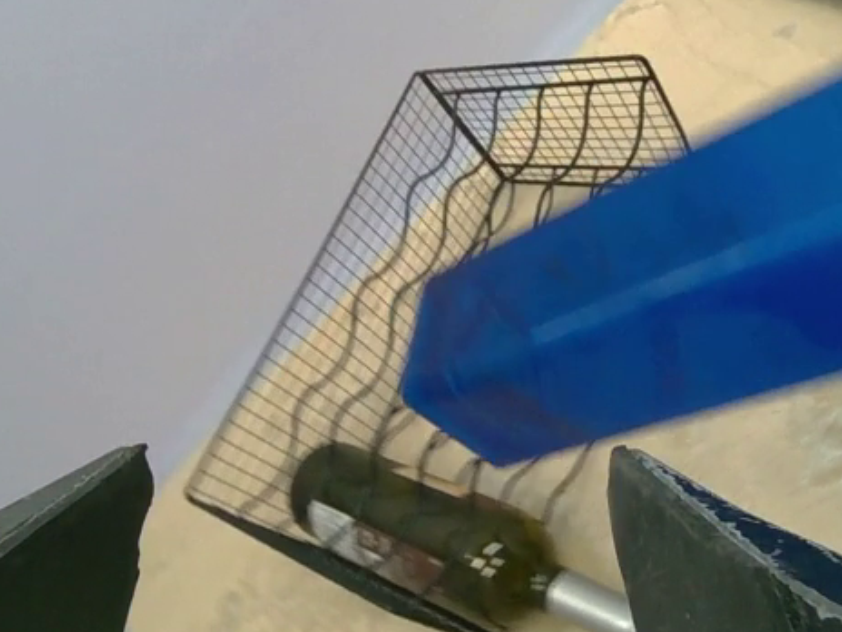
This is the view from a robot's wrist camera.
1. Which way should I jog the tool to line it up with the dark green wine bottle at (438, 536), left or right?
For alignment with the dark green wine bottle at (438, 536), the direction of travel is right.
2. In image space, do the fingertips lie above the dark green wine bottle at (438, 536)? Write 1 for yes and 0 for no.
1.
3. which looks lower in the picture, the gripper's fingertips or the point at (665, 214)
The gripper's fingertips are lower in the picture.
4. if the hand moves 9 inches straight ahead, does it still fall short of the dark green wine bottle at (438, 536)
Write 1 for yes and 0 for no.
0
